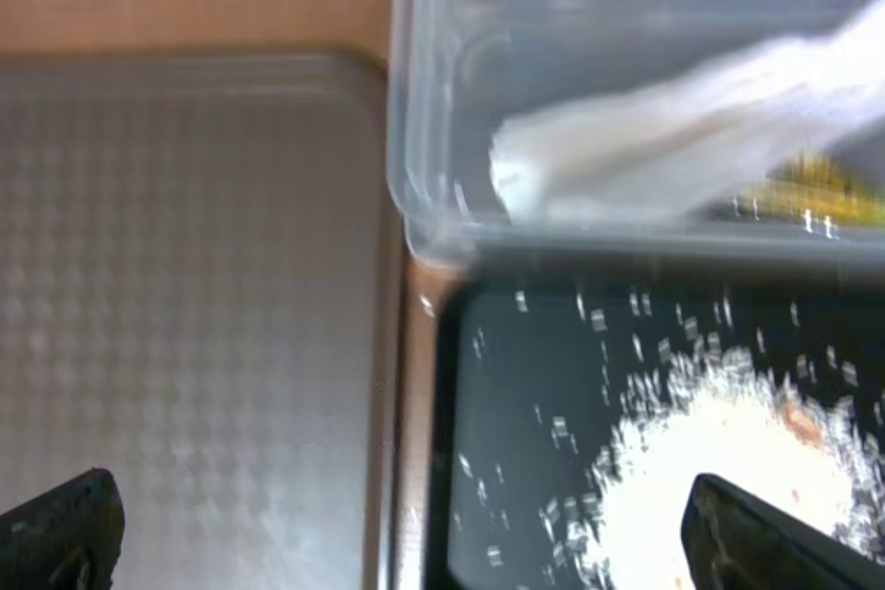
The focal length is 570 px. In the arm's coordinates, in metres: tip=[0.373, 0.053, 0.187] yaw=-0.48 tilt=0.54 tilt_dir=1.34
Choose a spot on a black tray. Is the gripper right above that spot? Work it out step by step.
Black tray: at (518, 360)
Where the gripper would land: (452, 420)
Offset right in the picture ≈ 0.033 m
Offset up in the picture ≈ 0.030 m
Picture right, in the arm's axes = (cos(yaw), sin(yaw)) = (cos(-0.48), sin(-0.48)) = (0.887, -0.462)
Picture up, in the arm's axes = (-sin(yaw), cos(yaw)) = (0.462, 0.887)
Move = offset right × picture right + offset up × picture up = 0.033 × (0.887, -0.462) + 0.030 × (0.462, 0.887) = (0.043, 0.011) m
New position = tip + move = (0.373, 0.053) + (0.043, 0.011) = (0.416, 0.064) m
Length of the move = √(0.043² + 0.011²) = 0.044 m
Lined up (within 0.02 m)? 0.044 ≥ 0.02, so no
